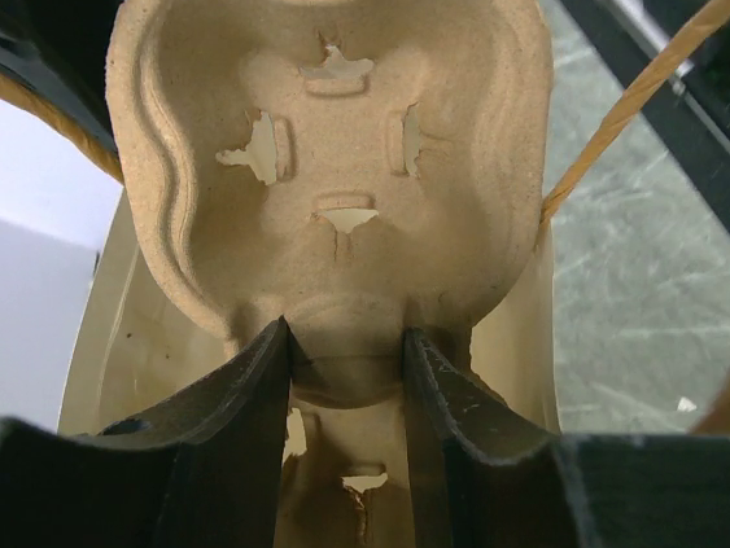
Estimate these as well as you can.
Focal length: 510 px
- pixel [204, 536] camera distance: 0.070 metres
- farther item, pixel [9, 302] vs pixel [458, 434]: pixel [9, 302]
- pixel [711, 290] distance from viewpoint: 0.318 metres
- pixel [353, 496] depth: 0.158 metres
- distance camera to pixel [564, 100]: 0.415 metres
- distance between pixel [458, 434] and pixel [564, 100]: 0.408 metres
